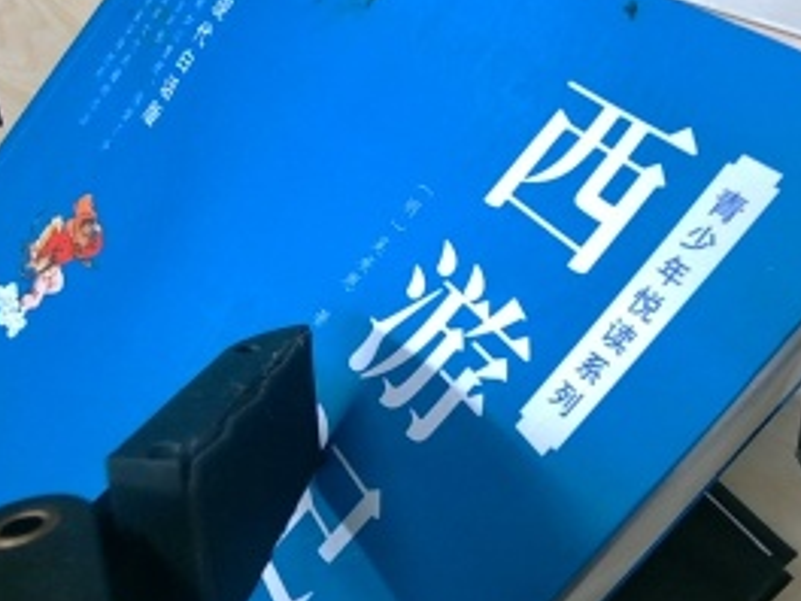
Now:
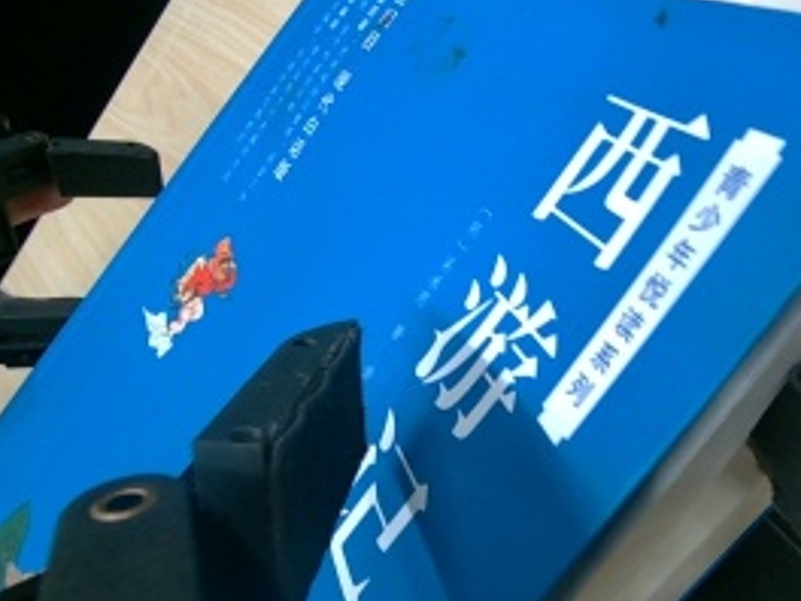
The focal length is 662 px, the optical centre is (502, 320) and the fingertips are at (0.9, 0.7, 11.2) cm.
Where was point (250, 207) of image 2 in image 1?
[114, 158]
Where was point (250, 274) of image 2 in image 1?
[120, 239]
